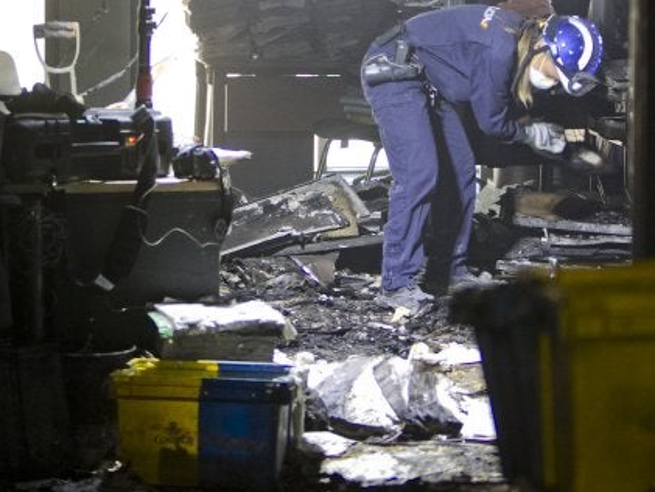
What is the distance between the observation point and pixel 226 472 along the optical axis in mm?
8905

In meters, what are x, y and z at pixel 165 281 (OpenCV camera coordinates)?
(-0.63, 0.14, 10.70)

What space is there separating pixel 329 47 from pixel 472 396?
29.6 feet

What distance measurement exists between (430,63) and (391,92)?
0.31 m

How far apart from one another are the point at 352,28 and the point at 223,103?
121cm

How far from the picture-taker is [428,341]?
1384cm

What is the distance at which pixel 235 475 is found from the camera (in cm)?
890

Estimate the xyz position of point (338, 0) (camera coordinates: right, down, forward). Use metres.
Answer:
(0.08, -1.79, 19.93)

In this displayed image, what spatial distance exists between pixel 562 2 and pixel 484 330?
12.2m

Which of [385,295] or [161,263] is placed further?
[385,295]

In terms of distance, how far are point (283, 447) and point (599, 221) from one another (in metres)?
8.31

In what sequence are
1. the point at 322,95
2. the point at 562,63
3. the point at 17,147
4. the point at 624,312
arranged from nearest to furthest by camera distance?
the point at 624,312 → the point at 17,147 → the point at 562,63 → the point at 322,95

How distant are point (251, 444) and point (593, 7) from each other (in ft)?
31.4

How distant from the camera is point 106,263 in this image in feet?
33.4

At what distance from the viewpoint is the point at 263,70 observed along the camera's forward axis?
2055 centimetres

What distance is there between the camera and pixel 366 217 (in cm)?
1830

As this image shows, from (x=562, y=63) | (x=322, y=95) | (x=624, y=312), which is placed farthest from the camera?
(x=322, y=95)

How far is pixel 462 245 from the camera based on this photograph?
52.5ft

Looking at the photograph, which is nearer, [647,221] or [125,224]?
[647,221]

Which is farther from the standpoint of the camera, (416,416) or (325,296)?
(325,296)

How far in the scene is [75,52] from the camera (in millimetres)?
15691

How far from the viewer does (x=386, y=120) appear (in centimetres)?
1567

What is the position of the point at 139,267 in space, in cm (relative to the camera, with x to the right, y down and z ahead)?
(-73, 8, 1062)
